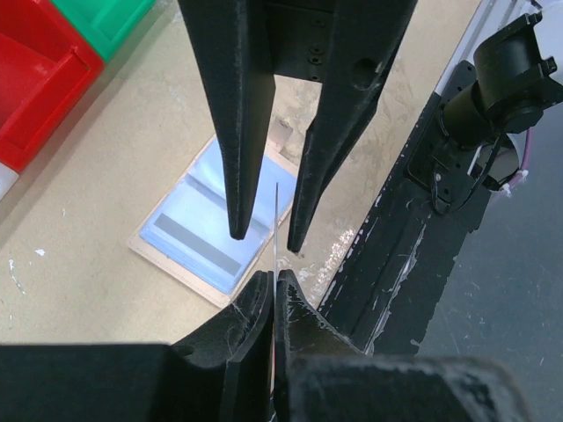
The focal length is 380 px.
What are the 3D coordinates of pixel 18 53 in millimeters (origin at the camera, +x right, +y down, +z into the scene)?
(-238, -143, 350)

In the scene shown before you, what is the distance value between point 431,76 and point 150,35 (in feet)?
1.113

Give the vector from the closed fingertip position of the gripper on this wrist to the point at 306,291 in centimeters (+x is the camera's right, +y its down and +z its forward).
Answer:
(2.7, 5.2, 21.9)

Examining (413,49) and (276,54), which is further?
(413,49)

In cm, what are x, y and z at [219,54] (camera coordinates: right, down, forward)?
(-1.9, -4.8, 11.6)

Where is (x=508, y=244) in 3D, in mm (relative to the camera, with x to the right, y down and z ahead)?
(273, 41, 439)

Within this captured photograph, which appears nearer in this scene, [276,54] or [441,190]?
[276,54]

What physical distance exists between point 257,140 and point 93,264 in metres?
0.239

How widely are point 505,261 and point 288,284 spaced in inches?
16.06

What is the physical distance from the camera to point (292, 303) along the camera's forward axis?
102 mm

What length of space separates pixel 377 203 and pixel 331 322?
0.137 meters

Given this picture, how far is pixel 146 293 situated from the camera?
1.080ft

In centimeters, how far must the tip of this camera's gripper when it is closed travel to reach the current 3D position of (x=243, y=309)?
5.0

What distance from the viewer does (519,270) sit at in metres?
0.434

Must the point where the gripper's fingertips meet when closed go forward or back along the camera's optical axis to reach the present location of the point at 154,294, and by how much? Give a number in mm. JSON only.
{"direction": "forward", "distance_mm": 183}

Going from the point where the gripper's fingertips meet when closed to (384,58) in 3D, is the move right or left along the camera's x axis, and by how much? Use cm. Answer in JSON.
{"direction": "right", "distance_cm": 3.1}

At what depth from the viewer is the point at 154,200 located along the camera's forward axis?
13.82 inches

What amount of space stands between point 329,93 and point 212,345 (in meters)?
0.081

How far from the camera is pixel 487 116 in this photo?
1.199ft

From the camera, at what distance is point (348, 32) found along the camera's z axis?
10.4 centimetres

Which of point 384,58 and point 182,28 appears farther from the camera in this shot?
point 182,28

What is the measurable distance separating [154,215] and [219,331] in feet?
0.922

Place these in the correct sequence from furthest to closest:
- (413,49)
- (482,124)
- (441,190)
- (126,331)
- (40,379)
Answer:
(413,49), (441,190), (482,124), (126,331), (40,379)

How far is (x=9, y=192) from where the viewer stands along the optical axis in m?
0.321

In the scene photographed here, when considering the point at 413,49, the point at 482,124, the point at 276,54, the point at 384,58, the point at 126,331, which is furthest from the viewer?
the point at 413,49

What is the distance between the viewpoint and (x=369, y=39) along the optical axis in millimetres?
103

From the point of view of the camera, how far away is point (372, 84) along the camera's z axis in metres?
0.113
